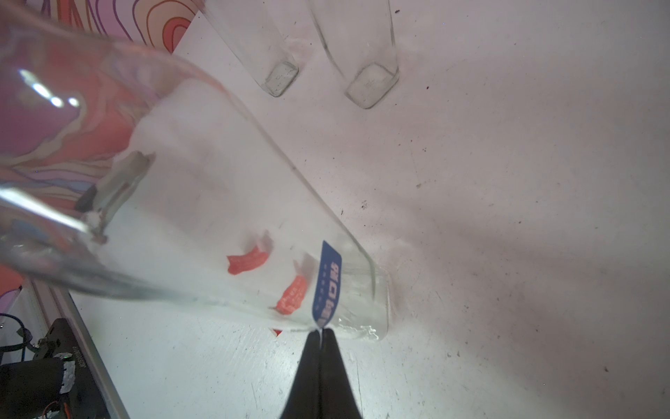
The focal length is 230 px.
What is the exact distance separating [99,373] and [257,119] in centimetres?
38.9

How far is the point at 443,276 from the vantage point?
19.0 cm

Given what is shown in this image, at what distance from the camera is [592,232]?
163mm

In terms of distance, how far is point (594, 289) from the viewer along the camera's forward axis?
154 mm

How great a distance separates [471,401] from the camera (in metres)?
0.161

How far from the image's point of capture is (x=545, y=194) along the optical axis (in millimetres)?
180

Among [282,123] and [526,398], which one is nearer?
[526,398]

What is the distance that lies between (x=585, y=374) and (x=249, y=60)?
16.22 inches

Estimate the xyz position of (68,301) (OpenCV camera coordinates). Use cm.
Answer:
(-43.3, 14.6, 39.8)

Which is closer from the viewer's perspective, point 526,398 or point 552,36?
point 526,398

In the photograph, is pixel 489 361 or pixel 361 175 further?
pixel 361 175

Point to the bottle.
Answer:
(218, 174)

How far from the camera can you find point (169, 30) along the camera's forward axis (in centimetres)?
56.3

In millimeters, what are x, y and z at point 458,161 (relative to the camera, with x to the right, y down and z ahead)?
(123, -41, 213)

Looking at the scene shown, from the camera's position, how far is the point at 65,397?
0.305 metres

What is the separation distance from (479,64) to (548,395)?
25.9 centimetres

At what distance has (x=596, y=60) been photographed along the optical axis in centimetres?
19.5

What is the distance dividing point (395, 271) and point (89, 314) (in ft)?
1.539
